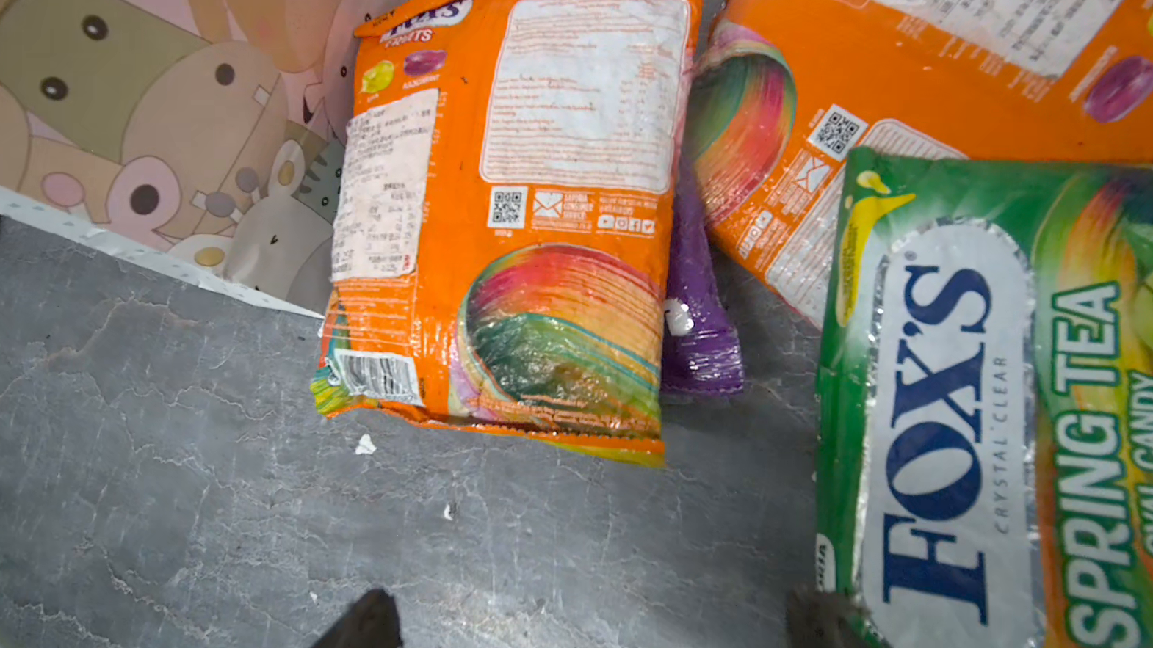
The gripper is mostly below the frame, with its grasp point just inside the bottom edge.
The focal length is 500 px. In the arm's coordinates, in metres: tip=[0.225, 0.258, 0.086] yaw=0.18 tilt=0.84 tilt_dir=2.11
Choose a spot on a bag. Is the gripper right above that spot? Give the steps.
Bag: at (91, 65)
Going straight down, the gripper lands at: (666, 569)
Error right in the picture ~ -0.116 m
Error up in the picture ~ 0.122 m
Picture right, in the arm's axes = (cos(yaw), sin(yaw)) = (cos(0.18), sin(0.18)) = (0.984, 0.179)
Picture up, in the arm's axes = (-sin(yaw), cos(yaw)) = (-0.179, 0.984)
Move = error right * picture right + error up * picture up = -0.116 * (0.984, 0.179) + 0.122 * (-0.179, 0.984) = (-0.136, 0.099) m
New position = tip + move = (0.225, 0.258) + (-0.136, 0.099) = (0.089, 0.357) m
Distance to move = sqrt((-0.136)**2 + 0.099**2) = 0.168 m
Lined up (within 0.02 m)? 0.168 >= 0.02, so no
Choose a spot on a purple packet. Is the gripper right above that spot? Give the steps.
Purple packet: at (696, 337)
Going straight down, the gripper lands at: (666, 569)
Error right in the picture ~ 0.019 m
Error up in the picture ~ 0.065 m
Picture right, in the arm's axes = (cos(yaw), sin(yaw)) = (cos(0.18), sin(0.18)) = (0.984, 0.179)
Picture up, in the arm's axes = (-sin(yaw), cos(yaw)) = (-0.179, 0.984)
Move = error right * picture right + error up * picture up = 0.019 * (0.984, 0.179) + 0.065 * (-0.179, 0.984) = (0.007, 0.067) m
New position = tip + move = (0.225, 0.258) + (0.007, 0.067) = (0.232, 0.325) m
Distance to move = sqrt(0.007**2 + 0.067**2) = 0.067 m
Lined up (within 0.02 m)? 0.067 >= 0.02, so no
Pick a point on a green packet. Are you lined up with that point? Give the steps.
Green packet: at (1045, 445)
Going straight down, the gripper lands at: (666, 569)
Error right in the picture ~ 0.094 m
Error up in the picture ~ 0.031 m
Picture right, in the arm's axes = (cos(yaw), sin(yaw)) = (cos(0.18), sin(0.18)) = (0.984, 0.179)
Picture up, in the arm's axes = (-sin(yaw), cos(yaw)) = (-0.179, 0.984)
Move = error right * picture right + error up * picture up = 0.094 * (0.984, 0.179) + 0.031 * (-0.179, 0.984) = (0.087, 0.047) m
New position = tip + move = (0.225, 0.258) + (0.087, 0.047) = (0.312, 0.305) m
Distance to move = sqrt(0.087**2 + 0.047**2) = 0.099 m
Lined up (within 0.02 m)? 0.099 >= 0.02, so no
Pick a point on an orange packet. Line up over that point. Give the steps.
Orange packet: at (510, 217)
Going straight down, the gripper lands at: (666, 569)
Error right in the picture ~ -0.029 m
Error up in the picture ~ 0.097 m
Picture right, in the arm's axes = (cos(yaw), sin(yaw)) = (cos(0.18), sin(0.18)) = (0.984, 0.179)
Picture up, in the arm's axes = (-sin(yaw), cos(yaw)) = (-0.179, 0.984)
Move = error right * picture right + error up * picture up = -0.029 * (0.984, 0.179) + 0.097 * (-0.179, 0.984) = (-0.046, 0.090) m
New position = tip + move = (0.225, 0.258) + (-0.046, 0.090) = (0.179, 0.348) m
Distance to move = sqrt((-0.046)**2 + 0.090**2) = 0.101 m
Lined up to begin with (within 0.02 m)? 0.101 >= 0.02, so no
